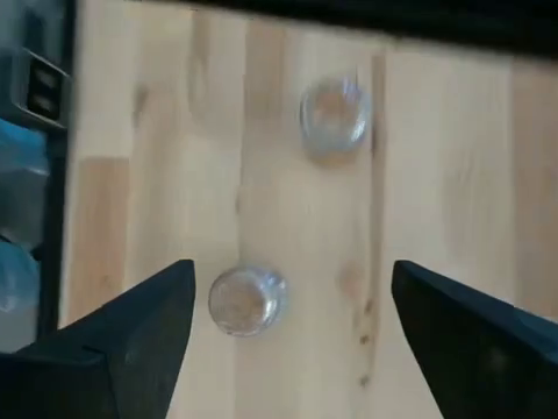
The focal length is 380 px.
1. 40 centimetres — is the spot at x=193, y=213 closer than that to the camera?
yep
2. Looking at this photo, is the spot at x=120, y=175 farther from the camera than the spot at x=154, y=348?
yep
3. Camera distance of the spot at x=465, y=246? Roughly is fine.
roughly 25 centimetres
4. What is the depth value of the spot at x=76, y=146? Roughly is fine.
roughly 29 centimetres
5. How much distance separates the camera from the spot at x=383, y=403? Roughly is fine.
roughly 24 centimetres
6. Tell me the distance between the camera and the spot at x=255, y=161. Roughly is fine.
roughly 27 centimetres
